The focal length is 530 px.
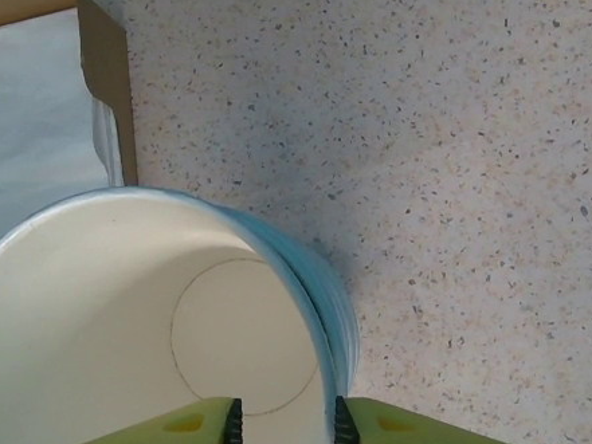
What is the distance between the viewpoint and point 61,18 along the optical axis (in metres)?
0.296

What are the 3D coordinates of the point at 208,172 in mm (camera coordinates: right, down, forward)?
(-54, -30, 321)

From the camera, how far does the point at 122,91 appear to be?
1.052ft

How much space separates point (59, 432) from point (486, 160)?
0.819 ft

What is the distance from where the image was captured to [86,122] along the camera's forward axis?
0.940 feet

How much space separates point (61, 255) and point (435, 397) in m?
0.232

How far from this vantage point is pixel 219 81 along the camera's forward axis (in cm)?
32.5

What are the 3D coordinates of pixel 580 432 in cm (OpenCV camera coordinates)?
(14.9, 11.1, 27.7)

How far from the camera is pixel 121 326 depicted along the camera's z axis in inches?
6.49

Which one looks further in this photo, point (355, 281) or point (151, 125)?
point (151, 125)

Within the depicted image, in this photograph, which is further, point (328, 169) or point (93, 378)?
point (328, 169)

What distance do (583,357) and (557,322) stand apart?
22 mm

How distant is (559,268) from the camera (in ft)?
0.937

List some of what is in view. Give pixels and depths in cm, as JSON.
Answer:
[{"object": "top cup", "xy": [117, 342], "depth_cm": 16.3}]

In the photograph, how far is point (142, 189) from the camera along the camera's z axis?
10.3cm

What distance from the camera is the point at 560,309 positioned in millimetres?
284

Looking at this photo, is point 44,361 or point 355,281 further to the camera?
point 355,281

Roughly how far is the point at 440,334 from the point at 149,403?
0.175 m
